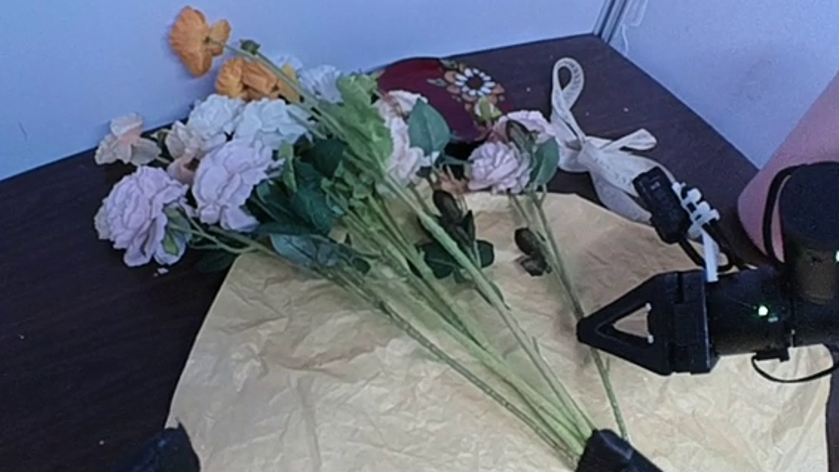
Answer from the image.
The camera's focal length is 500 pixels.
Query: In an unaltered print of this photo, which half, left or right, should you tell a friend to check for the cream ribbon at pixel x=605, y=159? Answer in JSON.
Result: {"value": "right"}
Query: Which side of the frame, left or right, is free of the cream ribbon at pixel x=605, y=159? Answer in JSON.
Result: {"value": "left"}
